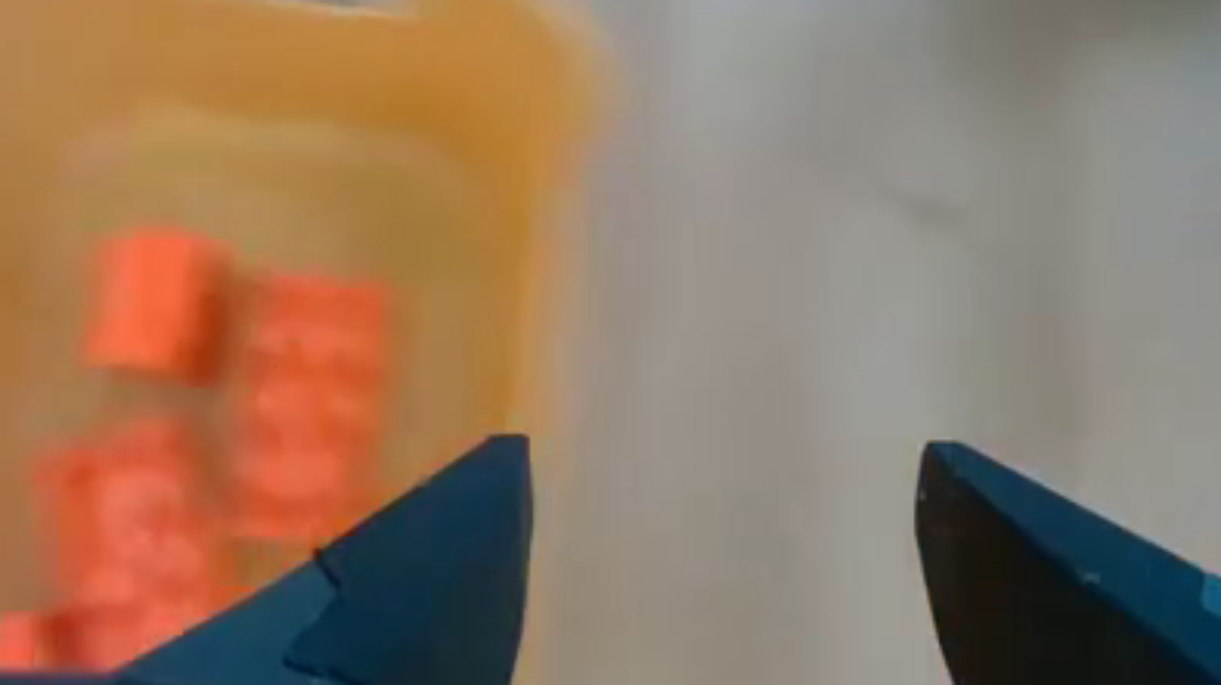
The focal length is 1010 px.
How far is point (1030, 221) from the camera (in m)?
0.334
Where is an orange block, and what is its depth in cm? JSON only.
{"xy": [156, 302], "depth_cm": 23.1}
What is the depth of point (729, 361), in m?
0.297
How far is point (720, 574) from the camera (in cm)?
28.2
